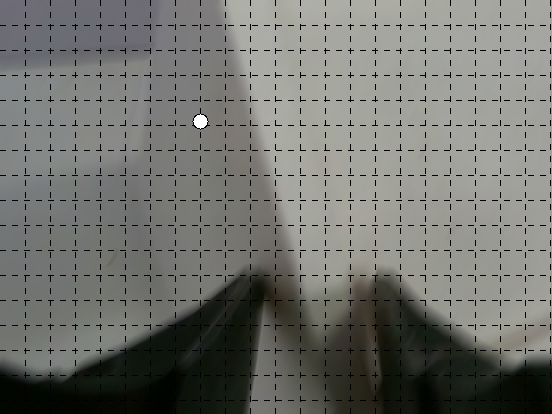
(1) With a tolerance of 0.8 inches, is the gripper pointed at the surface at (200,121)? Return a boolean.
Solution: false
